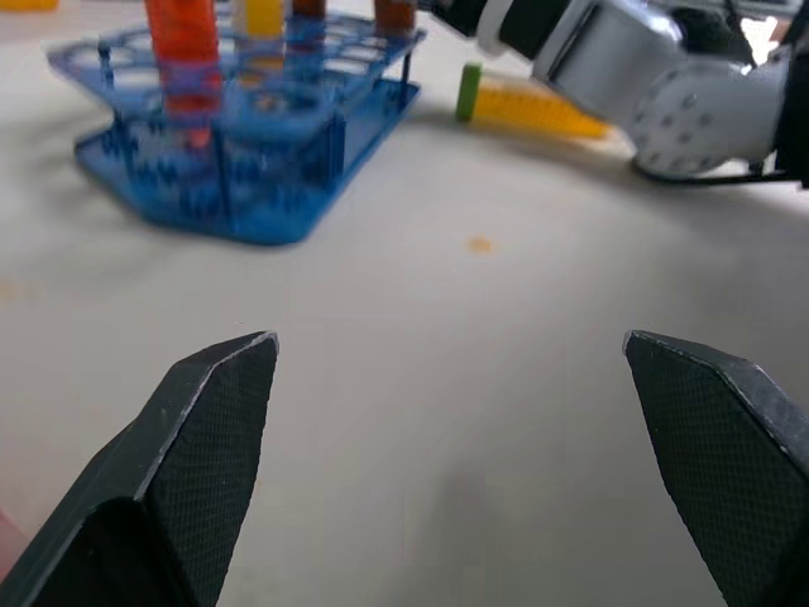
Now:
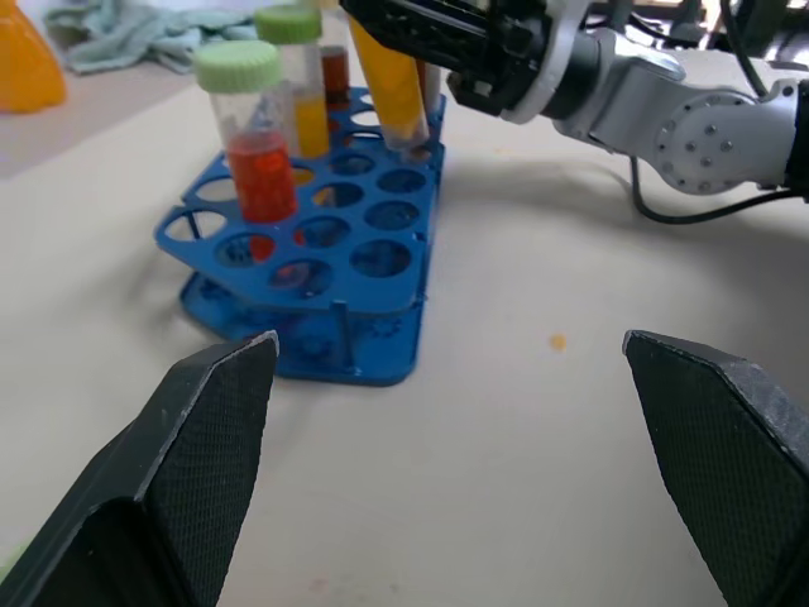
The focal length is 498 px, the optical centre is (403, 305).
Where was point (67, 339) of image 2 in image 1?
out of view
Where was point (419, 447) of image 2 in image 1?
[279, 301]
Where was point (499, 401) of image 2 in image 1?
[392, 279]
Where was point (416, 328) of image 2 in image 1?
[324, 206]
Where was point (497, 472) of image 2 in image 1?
[362, 336]
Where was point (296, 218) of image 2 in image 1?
[213, 69]
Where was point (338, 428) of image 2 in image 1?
[194, 272]
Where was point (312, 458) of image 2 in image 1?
[151, 292]
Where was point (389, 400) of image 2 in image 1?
[266, 260]
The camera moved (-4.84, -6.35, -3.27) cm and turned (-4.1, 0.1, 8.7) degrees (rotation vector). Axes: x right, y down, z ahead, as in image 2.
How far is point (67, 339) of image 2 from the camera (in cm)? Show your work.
Same point in image 1: out of view, so can't triangulate
Depth ~ 24.5 cm
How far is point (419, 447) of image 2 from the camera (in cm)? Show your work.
Same point in image 1: (279, 301)
Lens distortion: small
Without the rotation = (279, 301) rotated by (4.1, -0.1, -8.7) degrees = (276, 284)
Disparity in y = 284 - 447 = -163 px
Pixels from centre = 284 - 305 = -21 px
Depth = (focal length * move down - pixels from centre * move ahead) / disparity = (498 * (-6.35) - (-21) * (-3.27)) / (-163) = (-3162.3 - 68.67) / (-163) = -3230.97 / (-163) = 19.8 cm
